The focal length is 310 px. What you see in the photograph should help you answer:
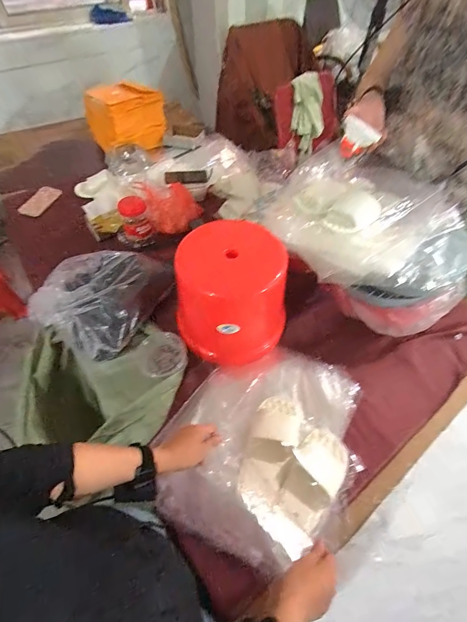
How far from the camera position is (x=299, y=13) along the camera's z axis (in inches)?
76.46

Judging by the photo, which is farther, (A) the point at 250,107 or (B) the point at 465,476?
(A) the point at 250,107

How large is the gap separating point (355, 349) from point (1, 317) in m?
1.53

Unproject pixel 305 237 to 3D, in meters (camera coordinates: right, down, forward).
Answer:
(0.160, -0.163, 0.682)

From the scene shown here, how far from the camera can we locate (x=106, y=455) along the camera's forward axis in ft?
1.48

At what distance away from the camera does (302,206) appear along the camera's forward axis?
775 mm

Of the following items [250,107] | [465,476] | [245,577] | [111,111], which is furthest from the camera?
[250,107]

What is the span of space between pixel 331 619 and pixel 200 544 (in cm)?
24.9

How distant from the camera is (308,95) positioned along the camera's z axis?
4.481 ft

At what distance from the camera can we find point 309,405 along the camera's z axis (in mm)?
719

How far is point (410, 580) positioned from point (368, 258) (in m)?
0.58

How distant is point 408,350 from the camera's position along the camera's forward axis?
30.98 inches

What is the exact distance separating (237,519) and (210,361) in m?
0.34

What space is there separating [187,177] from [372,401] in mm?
972

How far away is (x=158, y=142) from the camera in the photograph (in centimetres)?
133.2

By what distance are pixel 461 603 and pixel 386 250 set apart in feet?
2.06

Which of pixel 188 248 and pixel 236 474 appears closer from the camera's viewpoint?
pixel 236 474

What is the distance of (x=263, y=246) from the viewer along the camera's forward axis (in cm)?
67.2

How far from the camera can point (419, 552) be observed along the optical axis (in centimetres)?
56.1

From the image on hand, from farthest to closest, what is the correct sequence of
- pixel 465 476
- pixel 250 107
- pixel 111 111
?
pixel 250 107, pixel 111 111, pixel 465 476

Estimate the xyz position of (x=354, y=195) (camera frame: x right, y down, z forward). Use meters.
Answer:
(0.291, -0.279, 0.741)

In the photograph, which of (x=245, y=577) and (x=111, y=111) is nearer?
(x=245, y=577)

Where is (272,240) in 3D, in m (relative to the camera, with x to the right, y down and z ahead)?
(0.086, -0.154, 0.674)
